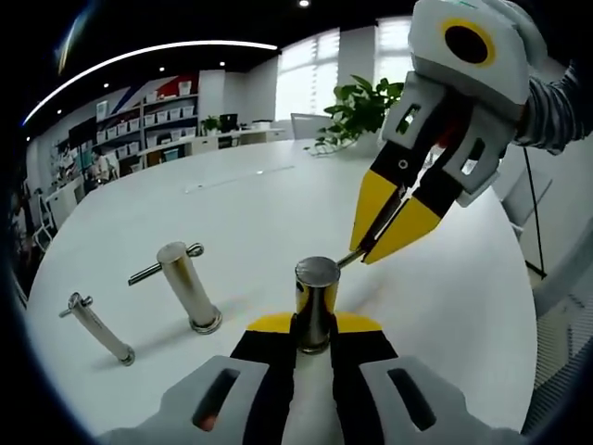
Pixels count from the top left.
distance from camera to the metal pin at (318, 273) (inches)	3.3
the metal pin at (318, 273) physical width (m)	0.018
